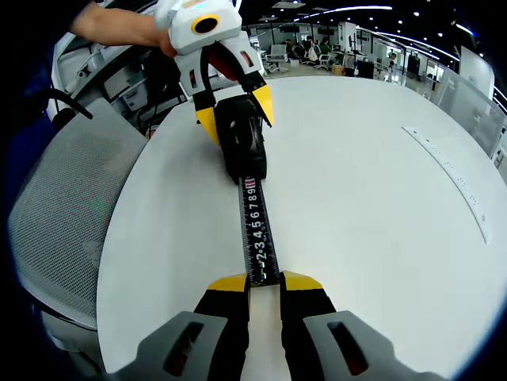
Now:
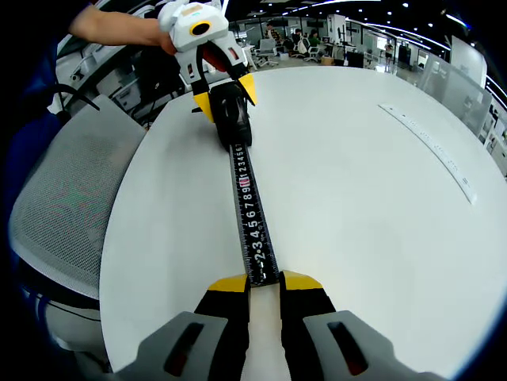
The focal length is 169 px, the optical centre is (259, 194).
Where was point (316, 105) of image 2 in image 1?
[335, 123]
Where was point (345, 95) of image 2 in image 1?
[364, 112]
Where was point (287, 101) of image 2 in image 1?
[303, 117]
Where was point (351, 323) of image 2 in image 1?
on the gripper
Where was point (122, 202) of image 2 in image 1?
[117, 222]
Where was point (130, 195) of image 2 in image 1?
[126, 216]
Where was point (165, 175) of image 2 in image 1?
[164, 199]
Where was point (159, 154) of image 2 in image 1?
[159, 170]
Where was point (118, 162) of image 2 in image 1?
[116, 173]
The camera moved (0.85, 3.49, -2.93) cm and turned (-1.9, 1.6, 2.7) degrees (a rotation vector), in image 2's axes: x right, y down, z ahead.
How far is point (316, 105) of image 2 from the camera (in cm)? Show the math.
Same point in image 1: (335, 123)
Lens distortion: too large to triangulate
Depth ≈ 28.5 cm
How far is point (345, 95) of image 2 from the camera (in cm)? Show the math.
Same point in image 1: (364, 112)
Lens distortion: too large to triangulate
Depth ≈ 31.3 cm
